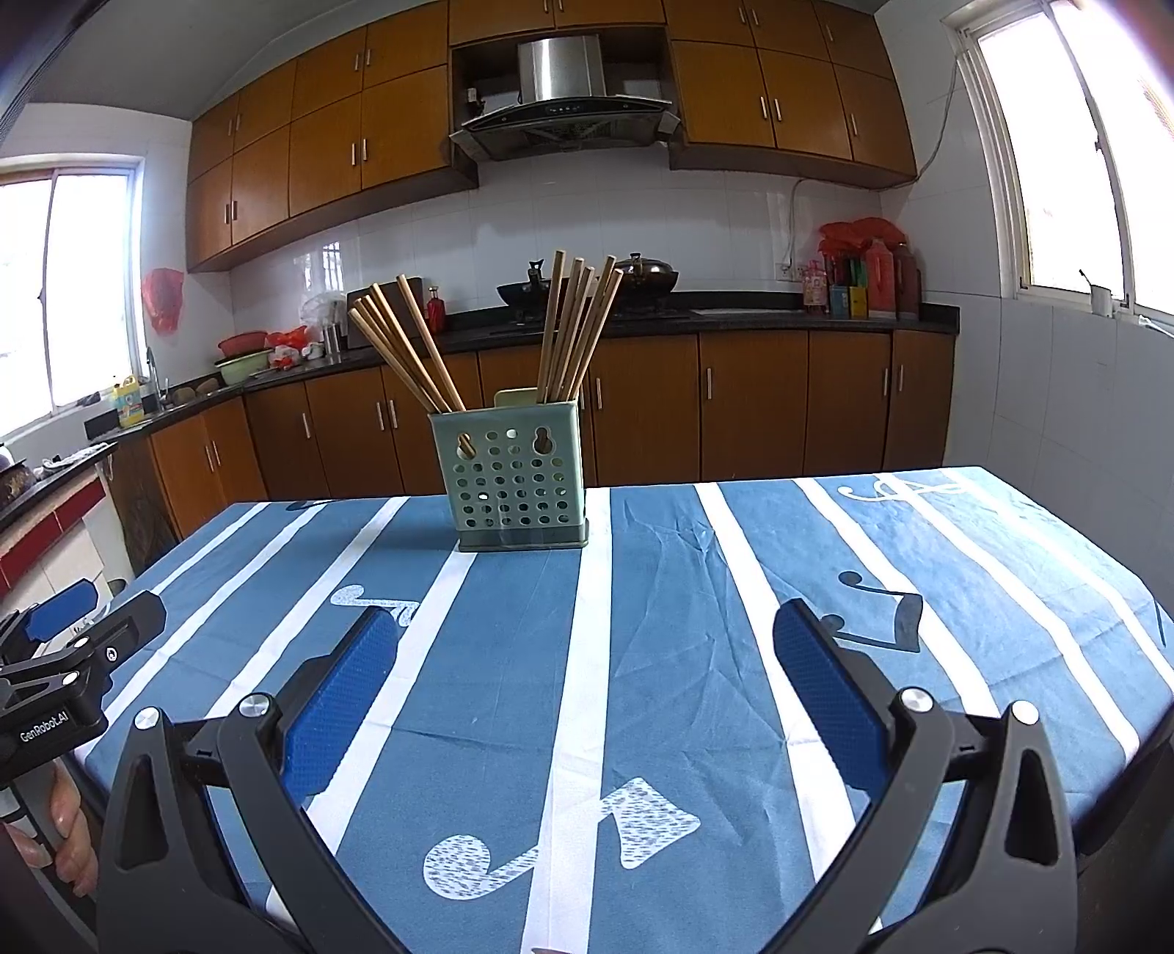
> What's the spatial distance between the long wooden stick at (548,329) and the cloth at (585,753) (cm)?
29.6
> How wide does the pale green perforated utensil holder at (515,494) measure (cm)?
12.9
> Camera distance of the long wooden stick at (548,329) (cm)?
34.0
